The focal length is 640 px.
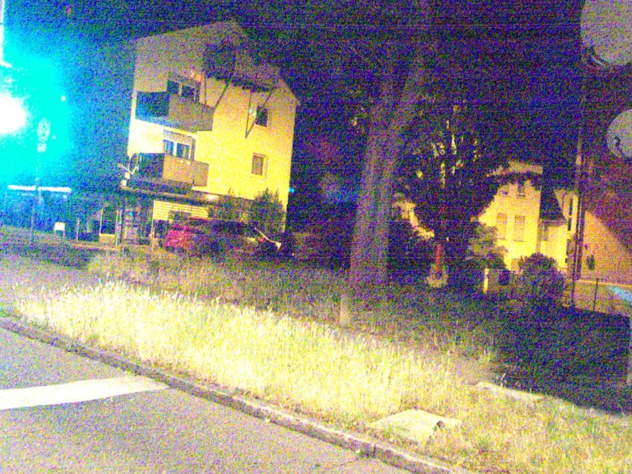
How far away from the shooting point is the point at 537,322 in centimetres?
1250

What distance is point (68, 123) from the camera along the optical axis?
112 ft

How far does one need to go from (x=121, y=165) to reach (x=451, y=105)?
20.7 meters

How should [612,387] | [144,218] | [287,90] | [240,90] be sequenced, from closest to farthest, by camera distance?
[612,387], [144,218], [240,90], [287,90]

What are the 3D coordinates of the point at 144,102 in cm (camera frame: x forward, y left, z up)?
(3133, 777, 598)

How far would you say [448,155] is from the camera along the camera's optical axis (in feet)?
74.9

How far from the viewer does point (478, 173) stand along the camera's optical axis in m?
21.2

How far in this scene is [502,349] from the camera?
901 centimetres

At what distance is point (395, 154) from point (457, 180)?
455 inches

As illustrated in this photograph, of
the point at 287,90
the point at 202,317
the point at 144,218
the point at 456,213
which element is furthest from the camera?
the point at 287,90

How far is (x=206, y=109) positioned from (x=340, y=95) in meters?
10.6

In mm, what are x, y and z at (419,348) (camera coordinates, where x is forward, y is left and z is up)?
(8592, -1415, -1461)

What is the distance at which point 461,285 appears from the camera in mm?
17629

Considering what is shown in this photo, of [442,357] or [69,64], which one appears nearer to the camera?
[442,357]

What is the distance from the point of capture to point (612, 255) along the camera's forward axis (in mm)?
19684

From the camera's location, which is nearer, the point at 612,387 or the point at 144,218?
the point at 612,387

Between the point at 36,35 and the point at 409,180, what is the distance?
2598 centimetres

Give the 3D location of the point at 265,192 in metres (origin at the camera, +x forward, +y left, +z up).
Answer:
(33.50, 2.42, 2.19)

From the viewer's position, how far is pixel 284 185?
38.8 m

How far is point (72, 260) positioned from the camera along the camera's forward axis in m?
15.3

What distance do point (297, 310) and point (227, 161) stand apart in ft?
83.9

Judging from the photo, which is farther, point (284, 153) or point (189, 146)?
point (284, 153)

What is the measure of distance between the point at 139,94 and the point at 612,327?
24.4 m
